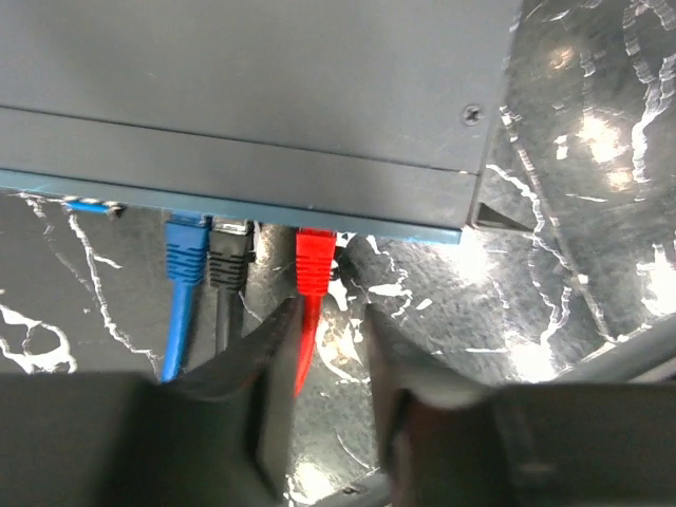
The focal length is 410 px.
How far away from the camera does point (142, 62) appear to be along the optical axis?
0.098 m

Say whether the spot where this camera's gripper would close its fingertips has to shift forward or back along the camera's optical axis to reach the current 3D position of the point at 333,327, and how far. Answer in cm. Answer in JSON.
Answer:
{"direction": "forward", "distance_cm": 2.1}

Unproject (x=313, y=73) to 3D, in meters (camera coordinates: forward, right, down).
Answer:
(0.100, -0.006, -0.045)

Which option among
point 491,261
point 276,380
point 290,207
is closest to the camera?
point 276,380

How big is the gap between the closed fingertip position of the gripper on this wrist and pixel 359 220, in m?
0.048

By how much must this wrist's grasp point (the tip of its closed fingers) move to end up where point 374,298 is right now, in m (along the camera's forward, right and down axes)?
(0.017, 0.016, -0.003)

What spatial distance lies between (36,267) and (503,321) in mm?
188

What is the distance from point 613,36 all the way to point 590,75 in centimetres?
1.3

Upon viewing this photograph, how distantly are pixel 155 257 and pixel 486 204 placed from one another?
0.128 m

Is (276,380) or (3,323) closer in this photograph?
(276,380)

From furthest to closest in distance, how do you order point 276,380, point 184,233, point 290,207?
point 184,233
point 290,207
point 276,380

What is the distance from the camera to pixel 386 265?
0.162 metres

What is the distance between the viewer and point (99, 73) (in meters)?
0.099

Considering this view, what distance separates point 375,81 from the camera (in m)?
0.101

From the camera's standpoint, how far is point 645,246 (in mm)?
163

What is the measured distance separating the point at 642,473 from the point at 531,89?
0.468ft

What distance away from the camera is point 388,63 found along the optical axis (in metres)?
0.099

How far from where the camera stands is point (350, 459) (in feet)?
0.631

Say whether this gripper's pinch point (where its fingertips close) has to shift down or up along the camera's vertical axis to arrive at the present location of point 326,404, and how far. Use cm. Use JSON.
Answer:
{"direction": "down", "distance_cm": 4.6}

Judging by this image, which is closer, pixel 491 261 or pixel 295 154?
pixel 295 154

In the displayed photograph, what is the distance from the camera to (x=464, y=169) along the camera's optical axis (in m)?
0.108

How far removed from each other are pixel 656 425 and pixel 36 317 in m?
0.199

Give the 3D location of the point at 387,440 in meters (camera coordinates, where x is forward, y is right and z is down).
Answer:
(0.094, 0.011, 0.042)

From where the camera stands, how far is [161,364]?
6.82 inches

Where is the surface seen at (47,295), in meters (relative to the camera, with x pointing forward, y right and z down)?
(0.162, -0.116, 0.015)

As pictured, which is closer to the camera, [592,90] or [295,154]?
[295,154]

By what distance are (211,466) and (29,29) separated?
0.348ft
